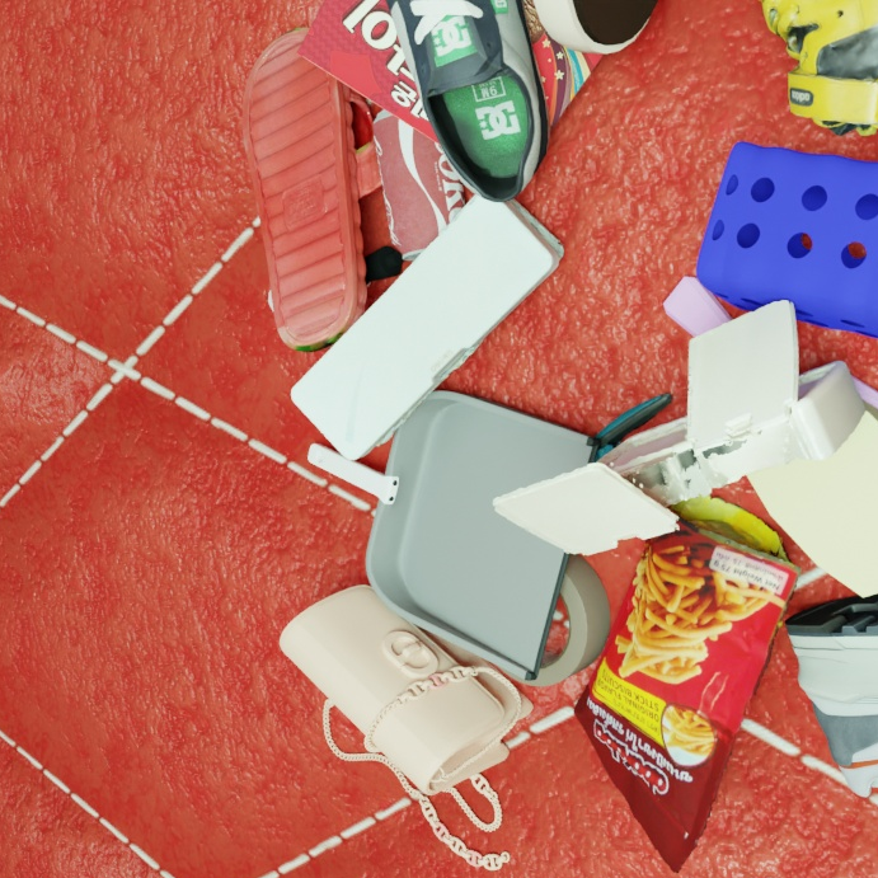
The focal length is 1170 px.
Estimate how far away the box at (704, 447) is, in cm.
57.9
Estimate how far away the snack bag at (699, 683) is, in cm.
72.4
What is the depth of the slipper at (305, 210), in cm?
83.2
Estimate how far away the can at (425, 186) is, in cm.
78.8
